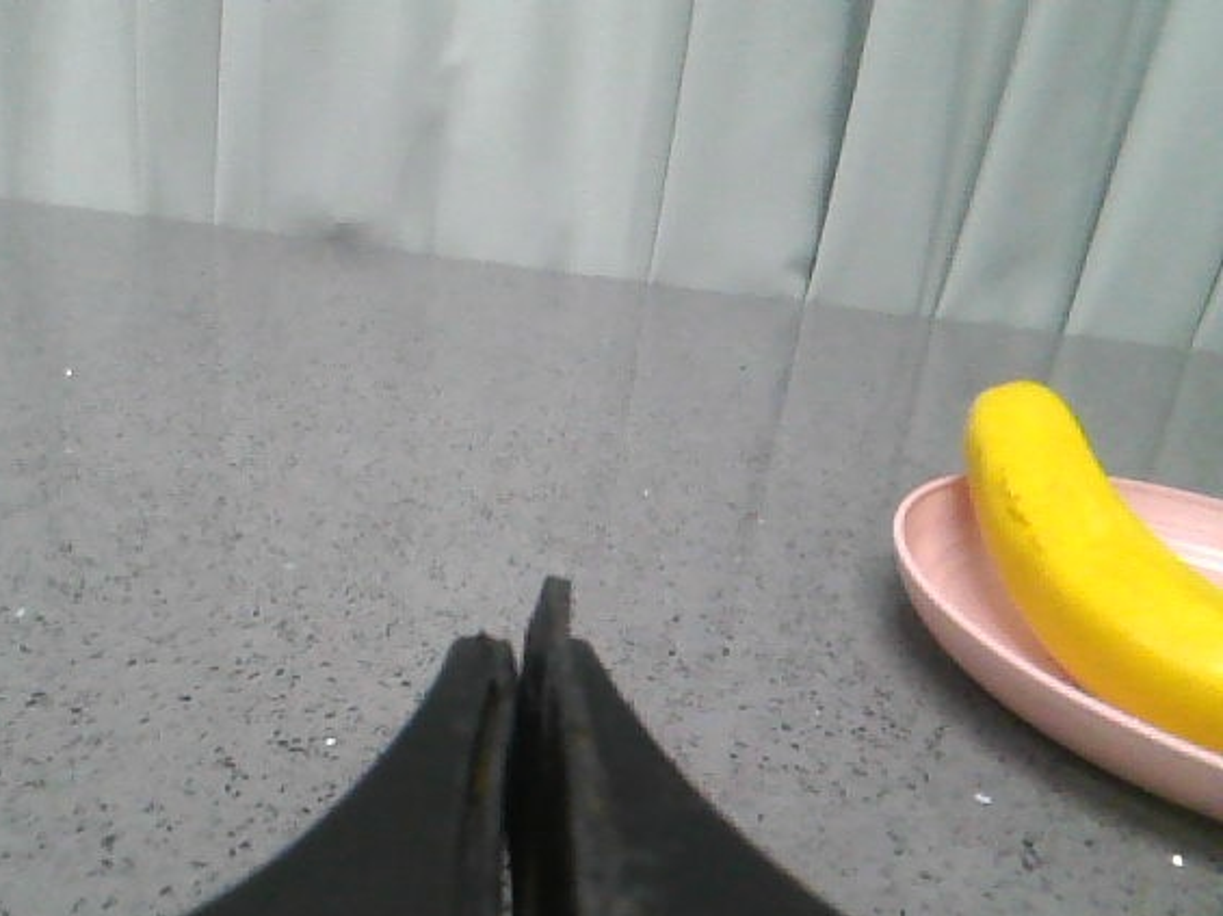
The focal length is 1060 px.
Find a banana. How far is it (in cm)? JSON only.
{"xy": [1115, 605], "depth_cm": 28.5}
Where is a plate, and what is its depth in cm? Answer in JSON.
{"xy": [970, 637], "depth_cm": 28.3}
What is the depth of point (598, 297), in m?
0.71
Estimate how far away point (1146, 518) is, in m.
0.40
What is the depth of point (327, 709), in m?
0.26
